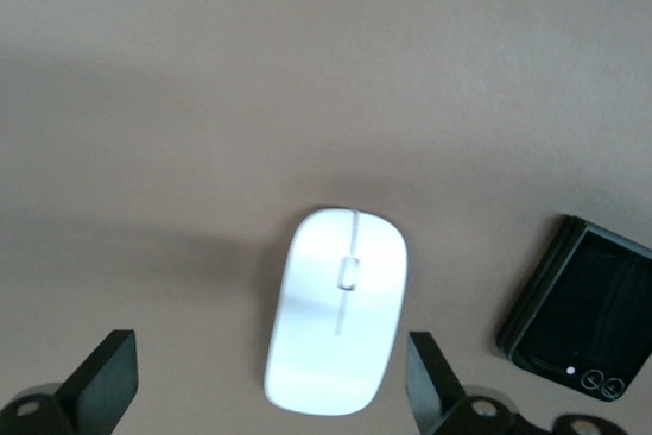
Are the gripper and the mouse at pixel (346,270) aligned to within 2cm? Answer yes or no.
No.
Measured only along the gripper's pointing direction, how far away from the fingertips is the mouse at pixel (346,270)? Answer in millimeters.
42mm.
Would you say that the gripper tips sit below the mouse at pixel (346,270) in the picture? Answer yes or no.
Yes.
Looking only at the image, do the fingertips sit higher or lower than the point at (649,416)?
Higher.
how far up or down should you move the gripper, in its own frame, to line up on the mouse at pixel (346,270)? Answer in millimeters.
Up 21mm.
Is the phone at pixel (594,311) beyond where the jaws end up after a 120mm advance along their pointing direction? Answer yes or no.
No.
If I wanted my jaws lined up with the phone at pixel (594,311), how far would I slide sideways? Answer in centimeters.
Right 15.8cm.
